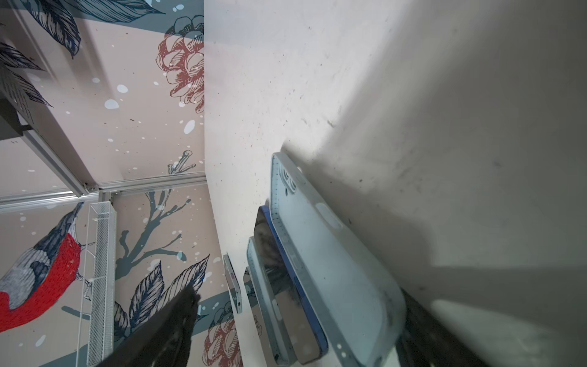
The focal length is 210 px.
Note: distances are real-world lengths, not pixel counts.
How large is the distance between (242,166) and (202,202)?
2.126ft

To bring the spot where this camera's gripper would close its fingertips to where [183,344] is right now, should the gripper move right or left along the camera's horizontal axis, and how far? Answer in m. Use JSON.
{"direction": "left", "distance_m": 0.045}

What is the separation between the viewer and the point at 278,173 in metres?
0.179

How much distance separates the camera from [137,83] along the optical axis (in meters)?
0.546

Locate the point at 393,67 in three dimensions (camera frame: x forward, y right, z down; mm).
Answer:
(90, 44, -46)

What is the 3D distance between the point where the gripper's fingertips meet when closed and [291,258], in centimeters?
8.7

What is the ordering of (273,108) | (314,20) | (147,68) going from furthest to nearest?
(147,68)
(273,108)
(314,20)

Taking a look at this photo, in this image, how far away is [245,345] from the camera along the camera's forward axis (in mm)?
539

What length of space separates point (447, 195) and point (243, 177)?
29.7 centimetres

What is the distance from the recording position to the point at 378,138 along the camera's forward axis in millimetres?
101

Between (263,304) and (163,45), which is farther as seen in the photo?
(163,45)

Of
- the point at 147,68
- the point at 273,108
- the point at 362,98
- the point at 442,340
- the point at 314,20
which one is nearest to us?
the point at 442,340

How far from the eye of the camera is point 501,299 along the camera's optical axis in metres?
0.068

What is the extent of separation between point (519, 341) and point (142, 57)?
0.701 m

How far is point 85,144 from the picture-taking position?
62.9cm

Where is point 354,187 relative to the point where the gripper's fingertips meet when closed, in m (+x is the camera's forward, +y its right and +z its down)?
(0.025, 0.037, -0.046)

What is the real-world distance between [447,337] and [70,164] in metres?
0.933

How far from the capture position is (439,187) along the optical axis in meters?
0.080

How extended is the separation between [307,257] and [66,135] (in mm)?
804

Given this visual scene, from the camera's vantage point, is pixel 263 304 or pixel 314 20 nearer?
pixel 314 20

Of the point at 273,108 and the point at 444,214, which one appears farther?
the point at 273,108

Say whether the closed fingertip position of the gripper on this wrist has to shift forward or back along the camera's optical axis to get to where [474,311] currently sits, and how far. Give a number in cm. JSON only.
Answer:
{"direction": "back", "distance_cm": 1.9}

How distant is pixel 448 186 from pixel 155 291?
874 millimetres

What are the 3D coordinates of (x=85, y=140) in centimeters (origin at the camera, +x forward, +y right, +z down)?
(62.0, -62.5, -11.1)

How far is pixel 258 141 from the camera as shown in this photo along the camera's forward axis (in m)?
0.250

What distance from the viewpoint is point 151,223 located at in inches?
31.01

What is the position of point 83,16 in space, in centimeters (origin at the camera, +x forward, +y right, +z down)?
(41.5, -42.0, -30.9)
